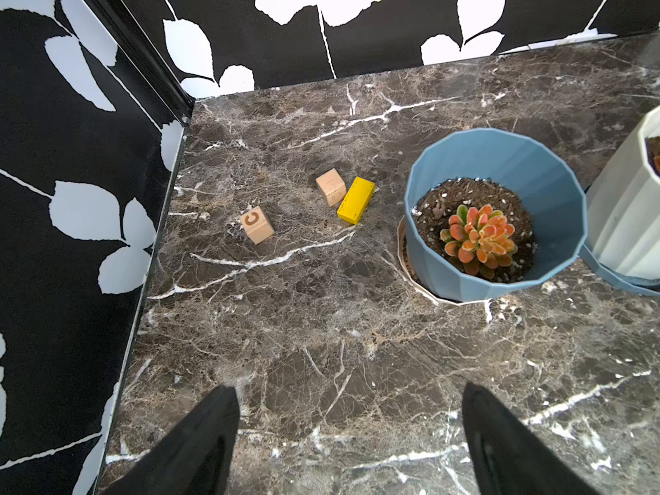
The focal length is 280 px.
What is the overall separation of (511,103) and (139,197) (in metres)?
0.587

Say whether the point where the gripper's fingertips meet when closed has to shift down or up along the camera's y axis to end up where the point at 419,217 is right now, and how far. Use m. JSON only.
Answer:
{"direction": "up", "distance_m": 0.078}

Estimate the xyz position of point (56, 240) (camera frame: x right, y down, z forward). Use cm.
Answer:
(-30.8, -0.8, 33.6)

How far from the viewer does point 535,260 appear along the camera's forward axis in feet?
0.786

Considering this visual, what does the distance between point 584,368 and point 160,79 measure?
703 millimetres

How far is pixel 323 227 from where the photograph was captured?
1.227 ft

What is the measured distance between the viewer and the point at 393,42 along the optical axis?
0.454 meters

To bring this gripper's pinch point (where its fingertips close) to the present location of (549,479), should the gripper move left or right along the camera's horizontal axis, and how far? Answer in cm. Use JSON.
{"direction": "right", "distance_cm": 4.0}

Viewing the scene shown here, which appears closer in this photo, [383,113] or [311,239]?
[311,239]

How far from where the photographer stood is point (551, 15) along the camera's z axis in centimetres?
41.5

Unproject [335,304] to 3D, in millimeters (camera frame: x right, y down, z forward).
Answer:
(7, 63, 332)

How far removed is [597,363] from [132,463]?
483 millimetres

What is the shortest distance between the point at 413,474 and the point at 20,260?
43.5cm

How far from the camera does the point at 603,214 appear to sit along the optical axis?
253mm

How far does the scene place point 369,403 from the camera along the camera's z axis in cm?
28.6

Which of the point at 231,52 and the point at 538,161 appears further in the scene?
the point at 231,52

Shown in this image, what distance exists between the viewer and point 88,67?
387 millimetres

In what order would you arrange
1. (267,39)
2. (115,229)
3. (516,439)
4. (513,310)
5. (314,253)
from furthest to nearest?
(267,39), (115,229), (314,253), (513,310), (516,439)

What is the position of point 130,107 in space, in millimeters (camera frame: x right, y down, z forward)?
(-306, -203, 447)

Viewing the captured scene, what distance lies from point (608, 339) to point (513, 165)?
19.5 centimetres

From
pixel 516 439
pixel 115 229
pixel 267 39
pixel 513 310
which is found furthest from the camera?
pixel 267 39

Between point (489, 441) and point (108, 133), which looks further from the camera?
point (108, 133)

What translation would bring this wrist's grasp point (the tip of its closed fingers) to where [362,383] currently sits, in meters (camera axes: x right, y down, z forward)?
(0.028, 0.086, 0.198)

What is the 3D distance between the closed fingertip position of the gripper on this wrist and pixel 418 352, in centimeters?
22.5

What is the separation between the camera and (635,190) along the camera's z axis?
211 mm

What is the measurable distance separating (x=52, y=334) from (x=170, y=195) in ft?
0.703

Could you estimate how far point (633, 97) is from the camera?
36.2cm
